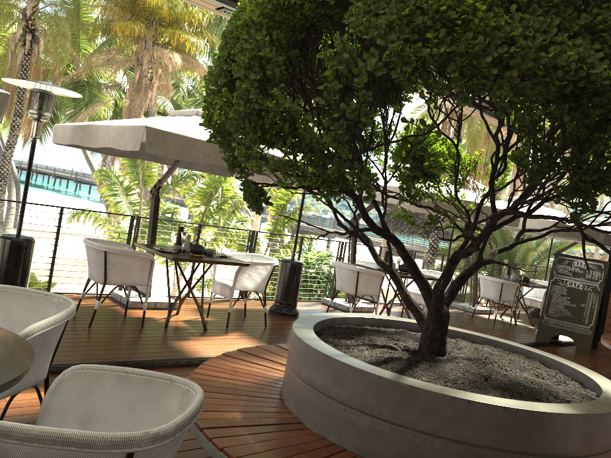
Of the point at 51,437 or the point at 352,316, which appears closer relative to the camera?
the point at 51,437

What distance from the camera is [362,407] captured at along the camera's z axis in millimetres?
2339

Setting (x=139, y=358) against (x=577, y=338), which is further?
(x=577, y=338)

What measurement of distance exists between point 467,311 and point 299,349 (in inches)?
353

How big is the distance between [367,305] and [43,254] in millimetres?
17635

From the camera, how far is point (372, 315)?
3.67 metres

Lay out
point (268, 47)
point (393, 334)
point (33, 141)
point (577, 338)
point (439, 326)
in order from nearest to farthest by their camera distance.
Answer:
1. point (268, 47)
2. point (439, 326)
3. point (393, 334)
4. point (33, 141)
5. point (577, 338)

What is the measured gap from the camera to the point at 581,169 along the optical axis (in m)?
1.64

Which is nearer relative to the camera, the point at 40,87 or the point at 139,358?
the point at 139,358

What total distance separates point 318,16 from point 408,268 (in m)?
1.30

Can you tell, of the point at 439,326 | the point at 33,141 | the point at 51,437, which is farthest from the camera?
the point at 33,141

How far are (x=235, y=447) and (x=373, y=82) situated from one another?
7.14 ft

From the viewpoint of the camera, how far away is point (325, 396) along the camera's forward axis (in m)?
2.48

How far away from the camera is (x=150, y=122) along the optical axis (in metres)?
5.15

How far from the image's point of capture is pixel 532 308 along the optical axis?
11.5 meters

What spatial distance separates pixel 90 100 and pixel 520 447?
26.8 metres

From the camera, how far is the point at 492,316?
1100cm

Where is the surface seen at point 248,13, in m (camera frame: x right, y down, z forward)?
(-0.20, -0.76, 2.04)

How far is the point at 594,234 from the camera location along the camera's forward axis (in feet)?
32.5

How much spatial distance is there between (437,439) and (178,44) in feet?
74.0

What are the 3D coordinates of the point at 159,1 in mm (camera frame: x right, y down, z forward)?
(-4747, -7405, 18931)

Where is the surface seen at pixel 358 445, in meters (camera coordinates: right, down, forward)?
(0.21, 0.85, 2.34)

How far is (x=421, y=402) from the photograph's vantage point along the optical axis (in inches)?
87.6
